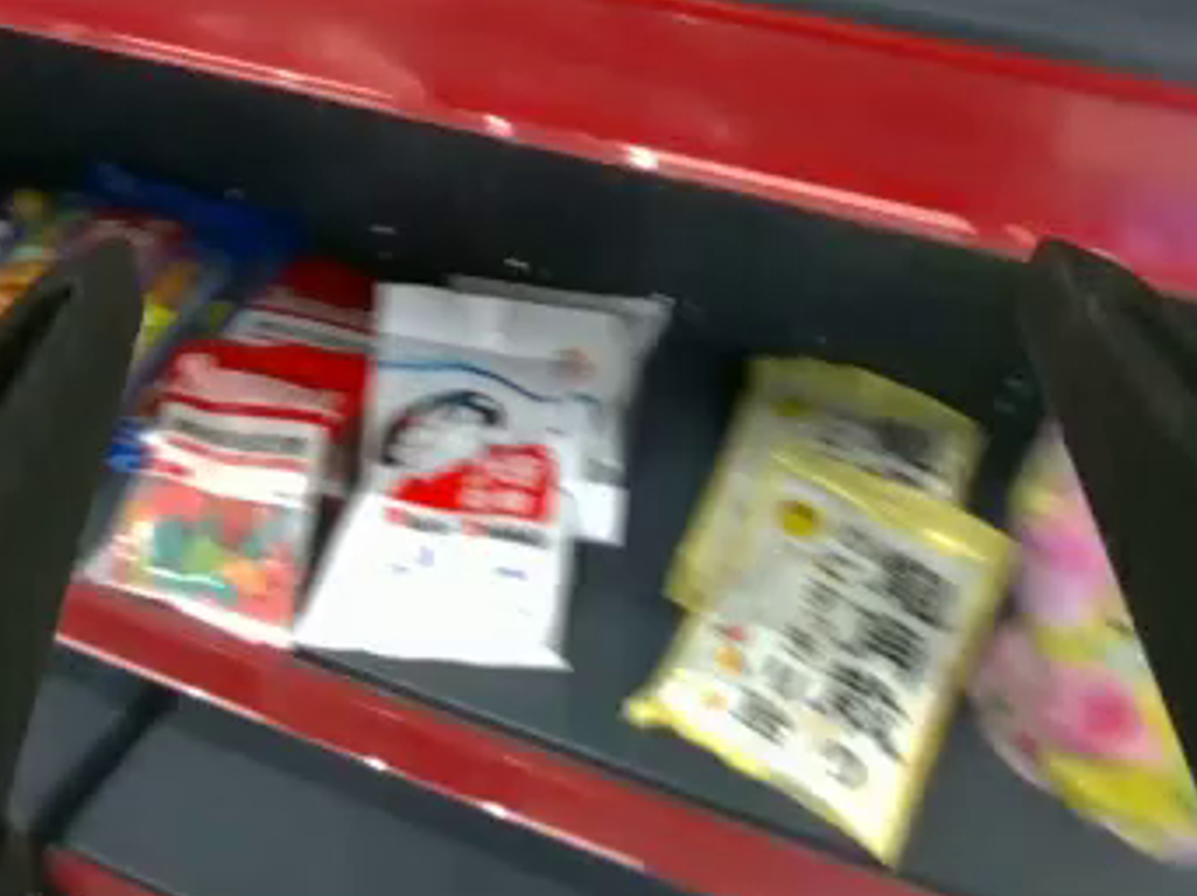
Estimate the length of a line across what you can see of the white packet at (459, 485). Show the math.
True size ~ 21.2 cm
Edge pixels: (428, 654), (495, 300)
Apparent size = sqrt((495 - 428)**2 + (654 - 300)**2) = 360 px
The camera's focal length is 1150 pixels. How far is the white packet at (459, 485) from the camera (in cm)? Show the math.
Depth = focal length * true size / apparent size = 1150 * 21.2 / 360 = 67.7 cm
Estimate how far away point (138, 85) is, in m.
0.793
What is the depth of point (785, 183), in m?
0.256
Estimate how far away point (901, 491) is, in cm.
64.0
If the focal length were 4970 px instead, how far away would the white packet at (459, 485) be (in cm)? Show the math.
Depth = focal length * true size / apparent size = 4970 * 21.2 / 360 = 292.7 cm
